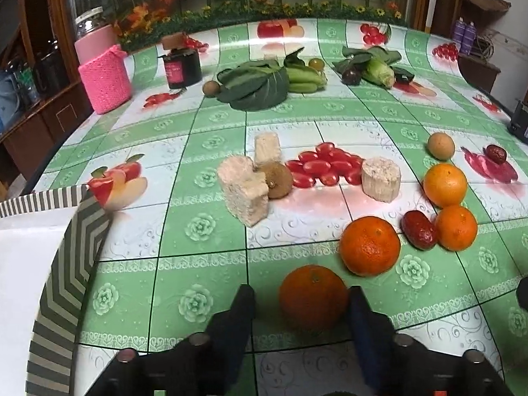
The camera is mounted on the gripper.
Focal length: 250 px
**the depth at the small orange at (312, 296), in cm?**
10.5

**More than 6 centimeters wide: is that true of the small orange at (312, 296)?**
no

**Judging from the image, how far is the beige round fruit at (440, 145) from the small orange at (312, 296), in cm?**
18.4

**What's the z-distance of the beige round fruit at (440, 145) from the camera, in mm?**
192

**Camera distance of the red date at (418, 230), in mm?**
142

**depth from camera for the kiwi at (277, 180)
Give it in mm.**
157

